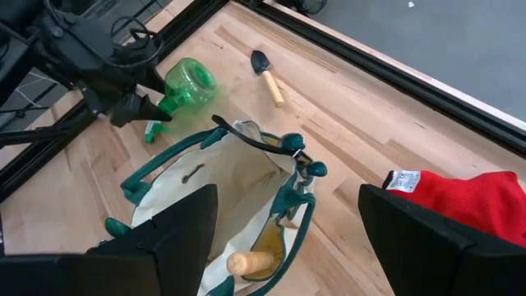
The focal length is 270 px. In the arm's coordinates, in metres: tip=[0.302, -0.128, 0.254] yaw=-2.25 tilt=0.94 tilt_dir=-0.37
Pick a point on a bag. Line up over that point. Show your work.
Bag: at (260, 168)
Going straight down, the gripper lands at: (357, 263)
Offset right in the image ≈ -0.111 m
Offset up in the image ≈ 0.124 m
Image right, in the arm's axes = (cos(yaw), sin(yaw)) = (cos(-2.25), sin(-2.25)) = (-0.628, -0.778)
Image up, in the arm's axes = (-sin(yaw), cos(yaw)) = (0.778, -0.628)
Move = offset right · image right + offset up · image up = -0.111 · (-0.628, -0.778) + 0.124 · (0.778, -0.628) = (0.166, 0.008) m
Target = tip + move = (0.302, -0.128) + (0.166, 0.008) = (0.468, -0.120) m
Length of the move = √(0.166² + 0.008²) = 0.166 m
Lined up before moving (within 0.02 m)? 0.166 ≥ 0.02, so no
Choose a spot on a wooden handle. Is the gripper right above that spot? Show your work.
Wooden handle: at (278, 99)
Going straight down, the gripper lands at: (357, 263)
Offset right in the image ≈ -0.085 m
Offset up in the image ≈ 0.245 m
Image right, in the arm's axes = (cos(yaw), sin(yaw)) = (cos(-2.25), sin(-2.25)) = (-0.628, -0.778)
Image up, in the arm's axes = (-sin(yaw), cos(yaw)) = (0.778, -0.628)
Move = offset right · image right + offset up · image up = -0.085 · (-0.628, -0.778) + 0.245 · (0.778, -0.628) = (0.244, -0.088) m
Target = tip + move = (0.302, -0.128) + (0.244, -0.088) = (0.546, -0.216) m
Length of the move = √(0.244² + (-0.088)²) = 0.259 m
Lined up (within 0.02 m)? 0.259 ≥ 0.02, so no
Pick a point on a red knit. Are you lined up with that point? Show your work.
Red knit: at (481, 201)
Going straight down, the gripper lands at: (357, 263)
Offset right in the image ≈ 0.126 m
Offset up in the image ≈ 0.044 m
Image right, in the arm's axes = (cos(yaw), sin(yaw)) = (cos(-2.25), sin(-2.25)) = (-0.628, -0.778)
Image up, in the arm's axes = (-sin(yaw), cos(yaw)) = (0.778, -0.628)
Move = offset right · image right + offset up · image up = 0.126 · (-0.628, -0.778) + 0.044 · (0.778, -0.628) = (-0.045, -0.126) m
Target = tip + move = (0.302, -0.128) + (-0.045, -0.126) = (0.257, -0.254) m
Length of the move = √((-0.045)² + (-0.126)²) = 0.134 m
Lined up (within 0.02 m)? 0.134 ≥ 0.02, so no
